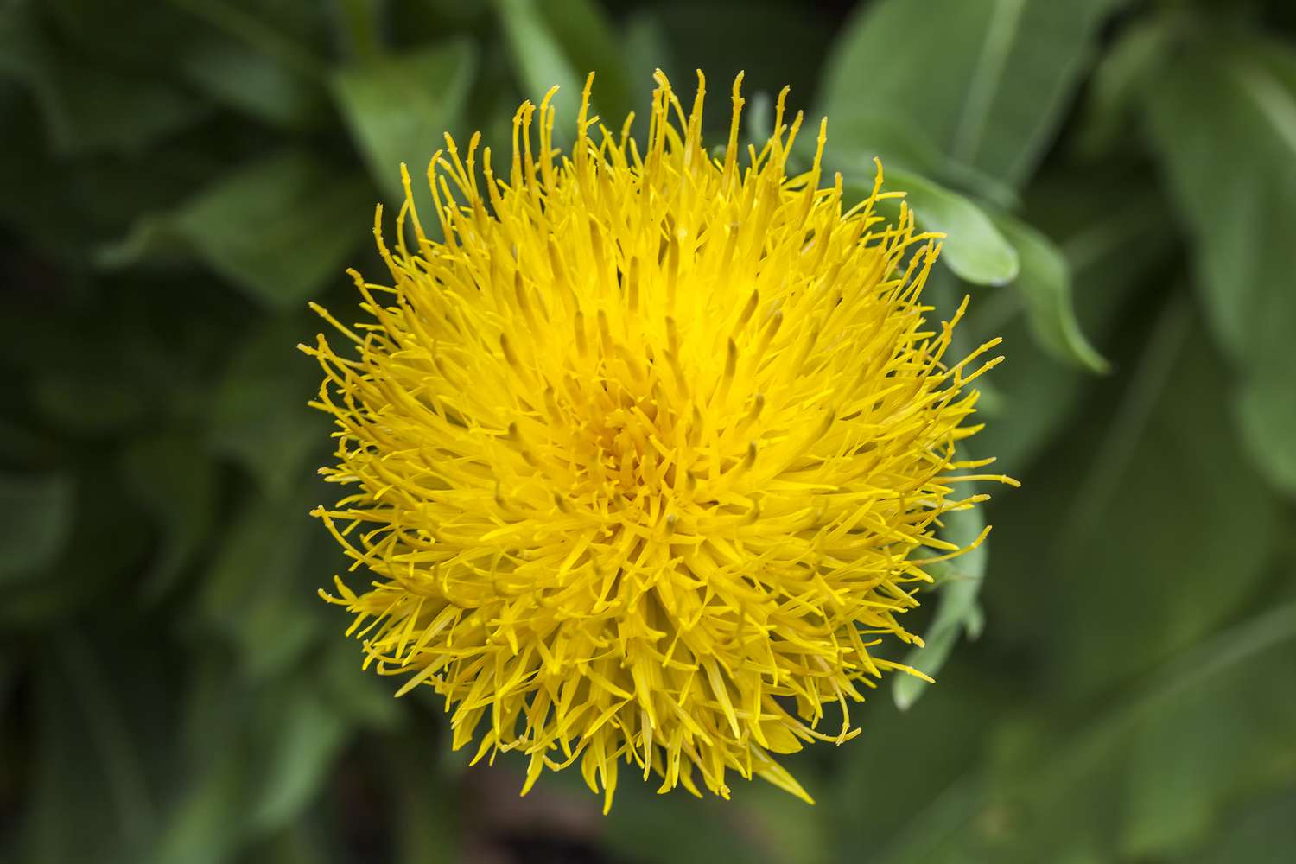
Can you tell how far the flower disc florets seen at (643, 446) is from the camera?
192 millimeters
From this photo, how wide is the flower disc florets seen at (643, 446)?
78 millimeters
